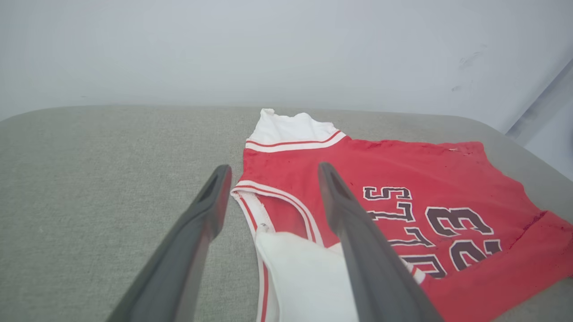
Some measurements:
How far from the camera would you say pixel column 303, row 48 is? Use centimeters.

56 centimeters

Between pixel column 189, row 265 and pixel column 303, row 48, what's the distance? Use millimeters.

586 millimeters

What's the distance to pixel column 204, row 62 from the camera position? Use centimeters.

53 centimeters

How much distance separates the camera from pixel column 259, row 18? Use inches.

20 inches

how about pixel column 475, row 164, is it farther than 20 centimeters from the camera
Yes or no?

yes

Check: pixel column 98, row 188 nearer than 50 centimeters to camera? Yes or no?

yes

